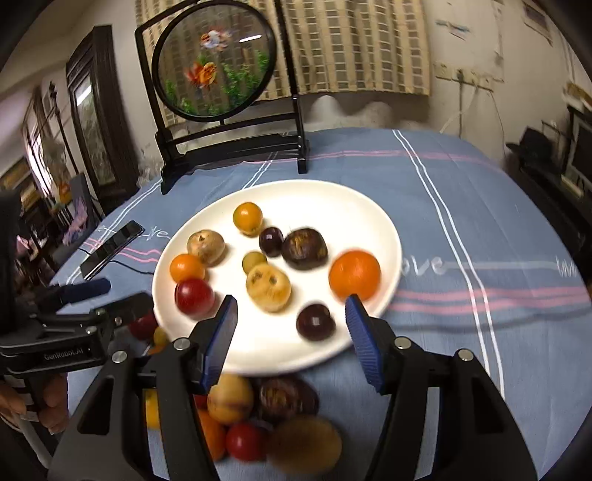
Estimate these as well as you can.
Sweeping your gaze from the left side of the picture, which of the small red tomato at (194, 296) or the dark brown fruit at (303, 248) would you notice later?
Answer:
The dark brown fruit.
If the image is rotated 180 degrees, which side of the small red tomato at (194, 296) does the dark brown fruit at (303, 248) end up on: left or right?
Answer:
Left.
